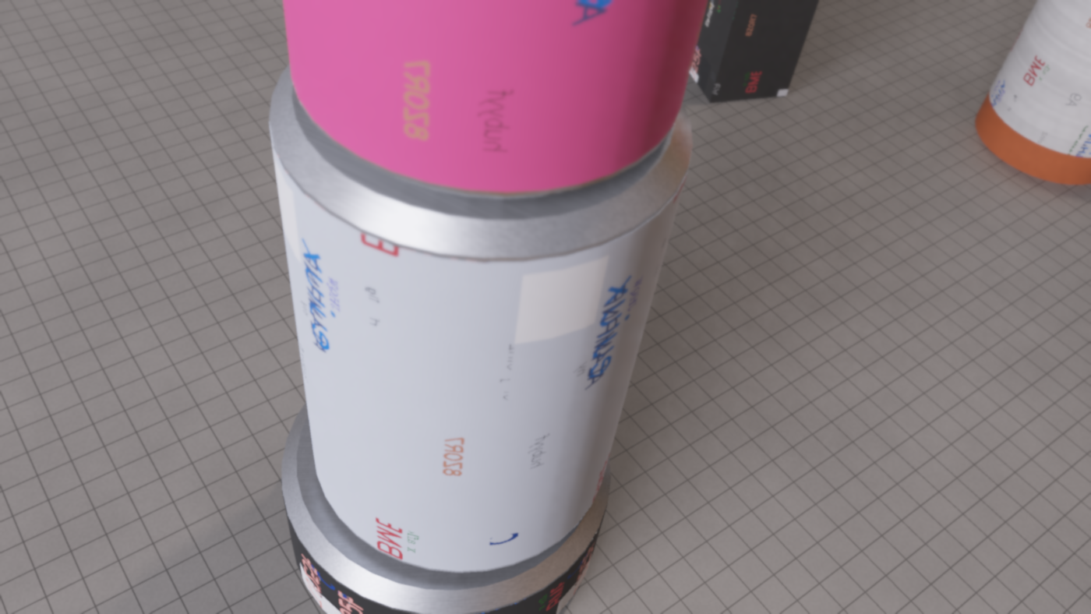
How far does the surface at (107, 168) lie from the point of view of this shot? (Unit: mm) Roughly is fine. approx. 354 millimeters
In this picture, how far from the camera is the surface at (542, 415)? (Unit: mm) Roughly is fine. approx. 178 millimeters
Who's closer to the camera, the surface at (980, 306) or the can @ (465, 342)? the can @ (465, 342)
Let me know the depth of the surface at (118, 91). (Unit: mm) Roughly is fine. approx. 385 millimeters
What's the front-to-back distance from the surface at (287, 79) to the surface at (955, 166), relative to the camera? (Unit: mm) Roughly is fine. approx. 247 millimeters
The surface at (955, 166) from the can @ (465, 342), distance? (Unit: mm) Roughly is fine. approx. 323 millimeters
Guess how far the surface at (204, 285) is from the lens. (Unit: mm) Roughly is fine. approx. 320 millimeters
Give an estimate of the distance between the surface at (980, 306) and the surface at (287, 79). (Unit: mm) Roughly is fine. approx. 282 millimeters
